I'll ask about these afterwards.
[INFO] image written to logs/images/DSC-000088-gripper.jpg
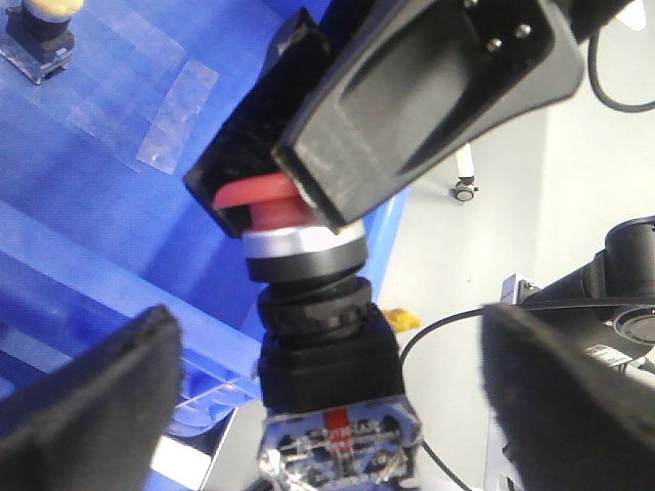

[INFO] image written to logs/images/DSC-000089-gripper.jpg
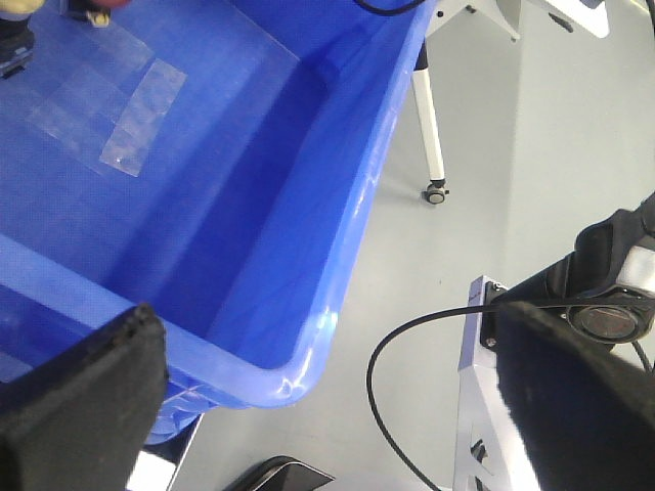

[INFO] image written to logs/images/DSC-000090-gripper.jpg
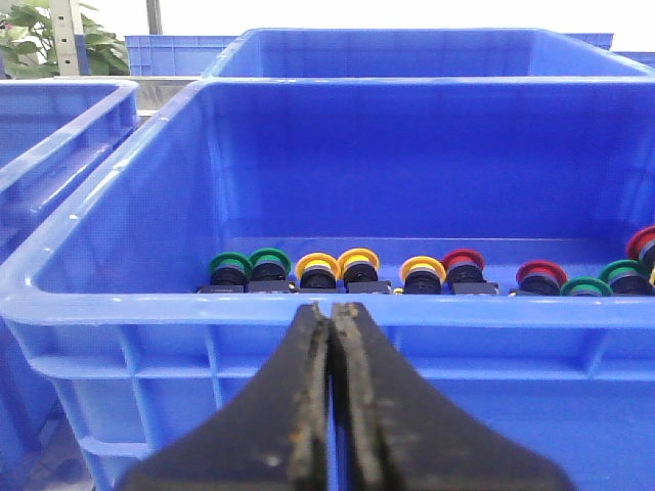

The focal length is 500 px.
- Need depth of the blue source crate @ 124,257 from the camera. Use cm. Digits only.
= 27.4
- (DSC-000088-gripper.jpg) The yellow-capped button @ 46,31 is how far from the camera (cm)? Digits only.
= 34.5
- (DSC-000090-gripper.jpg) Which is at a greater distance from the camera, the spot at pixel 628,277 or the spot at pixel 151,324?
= spot at pixel 628,277
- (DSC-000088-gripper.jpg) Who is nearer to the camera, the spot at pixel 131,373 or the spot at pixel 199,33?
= spot at pixel 131,373
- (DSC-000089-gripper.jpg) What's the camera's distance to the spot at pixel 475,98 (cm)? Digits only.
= 216.6
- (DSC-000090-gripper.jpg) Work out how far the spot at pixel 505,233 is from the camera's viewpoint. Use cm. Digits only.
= 50.6
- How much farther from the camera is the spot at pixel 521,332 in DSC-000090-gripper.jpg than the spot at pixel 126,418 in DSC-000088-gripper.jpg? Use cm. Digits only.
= 9.3
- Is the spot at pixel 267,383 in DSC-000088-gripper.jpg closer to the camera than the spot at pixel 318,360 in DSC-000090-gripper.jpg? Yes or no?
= No
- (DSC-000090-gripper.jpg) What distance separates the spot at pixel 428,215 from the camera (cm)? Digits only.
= 49.6
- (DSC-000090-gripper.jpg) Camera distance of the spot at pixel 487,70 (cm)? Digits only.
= 74.5
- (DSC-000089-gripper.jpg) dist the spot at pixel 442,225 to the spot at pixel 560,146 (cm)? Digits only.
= 95.5
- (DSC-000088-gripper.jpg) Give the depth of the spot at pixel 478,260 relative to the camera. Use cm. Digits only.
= 163.0
